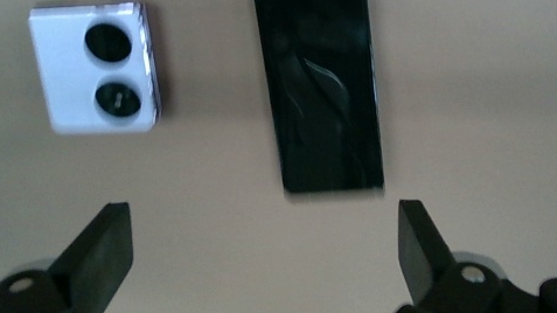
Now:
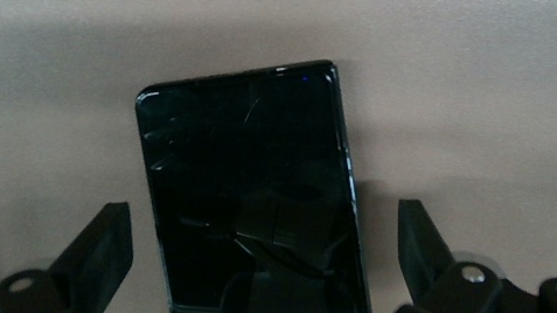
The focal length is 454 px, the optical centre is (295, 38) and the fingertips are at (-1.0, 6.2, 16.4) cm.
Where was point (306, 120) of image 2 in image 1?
[349, 11]
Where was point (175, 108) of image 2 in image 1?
[274, 2]
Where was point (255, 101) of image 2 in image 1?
out of view
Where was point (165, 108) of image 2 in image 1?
[269, 1]
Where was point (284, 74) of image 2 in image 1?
out of view
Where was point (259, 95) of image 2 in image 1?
out of view
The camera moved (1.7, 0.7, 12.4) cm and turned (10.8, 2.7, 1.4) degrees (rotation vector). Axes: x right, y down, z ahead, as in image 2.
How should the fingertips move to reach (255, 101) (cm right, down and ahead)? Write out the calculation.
Match in image 1: out of view, so can't triangulate
Depth by eye ≈ 14.7 cm
Right of the camera = (x - centre x) × depth / focal length = (255 - 295) × 14.7 / 454 = -1.3 cm
Down from the camera = (y - centre y) × depth / focal length = (101 - 38) × 14.7 / 454 = 2.0 cm
Offset = (right, down, depth) - fingertips = (-1.3, 2.0, 14.7) - (-1.0, 6.2, 16.4) = (-0.3, -4.2, -1.7) cm
Between the fingers? no
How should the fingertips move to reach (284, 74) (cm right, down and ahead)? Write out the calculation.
Match in image 1: out of view, so can't triangulate
Depth by eye ≈ 14.6 cm
Right of the camera = (x - centre x) × depth / focal length = (284 - 295) × 14.6 / 454 = -0.4 cm
Down from the camera = (y - centre y) × depth / focal length = (74 - 38) × 14.6 / 454 = 1.2 cm
Offset = (right, down, depth) - fingertips = (-0.4, 1.2, 14.6) - (-1.0, 6.2, 16.4) = (0.6, -5.0, -1.8) cm
Between the fingers? no
